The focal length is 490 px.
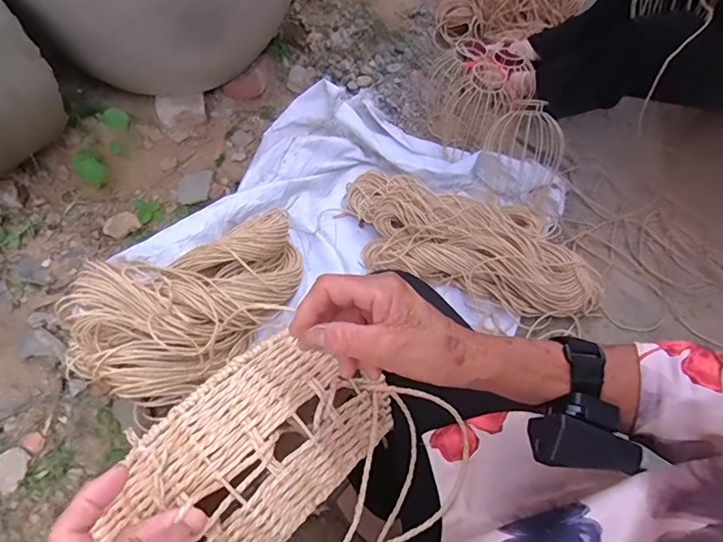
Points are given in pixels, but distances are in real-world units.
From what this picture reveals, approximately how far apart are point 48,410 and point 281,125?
865mm

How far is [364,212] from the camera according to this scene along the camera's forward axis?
46.21 inches

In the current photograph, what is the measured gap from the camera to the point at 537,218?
120.0 centimetres

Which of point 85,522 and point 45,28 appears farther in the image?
point 45,28

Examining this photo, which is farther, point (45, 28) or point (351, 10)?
point (351, 10)

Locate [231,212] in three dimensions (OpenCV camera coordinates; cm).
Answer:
(-29.2, -13.0, 108.9)

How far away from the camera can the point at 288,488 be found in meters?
0.35

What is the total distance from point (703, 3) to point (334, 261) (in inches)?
48.69

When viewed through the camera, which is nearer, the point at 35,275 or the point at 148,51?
the point at 35,275

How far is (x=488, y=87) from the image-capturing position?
49.78 inches

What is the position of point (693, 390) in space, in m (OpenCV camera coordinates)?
(0.221, 0.080, 0.324)

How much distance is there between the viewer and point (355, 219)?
1198 millimetres

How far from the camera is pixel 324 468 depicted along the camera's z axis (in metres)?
0.36

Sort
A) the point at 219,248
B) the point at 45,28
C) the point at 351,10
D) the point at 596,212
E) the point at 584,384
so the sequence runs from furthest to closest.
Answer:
1. the point at 351,10
2. the point at 596,212
3. the point at 45,28
4. the point at 219,248
5. the point at 584,384

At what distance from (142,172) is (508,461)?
1.15 metres

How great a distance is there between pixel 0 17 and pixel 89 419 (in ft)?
2.45

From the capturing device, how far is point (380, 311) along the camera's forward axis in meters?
0.33

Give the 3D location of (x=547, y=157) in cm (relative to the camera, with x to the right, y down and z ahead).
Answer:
(52.9, -32.2, 138.0)

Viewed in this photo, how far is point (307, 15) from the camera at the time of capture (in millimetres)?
1727

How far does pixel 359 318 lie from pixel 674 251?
1.19 metres

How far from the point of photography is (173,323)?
2.730ft

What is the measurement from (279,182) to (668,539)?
104.0 centimetres

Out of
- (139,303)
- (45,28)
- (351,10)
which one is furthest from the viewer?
(351,10)
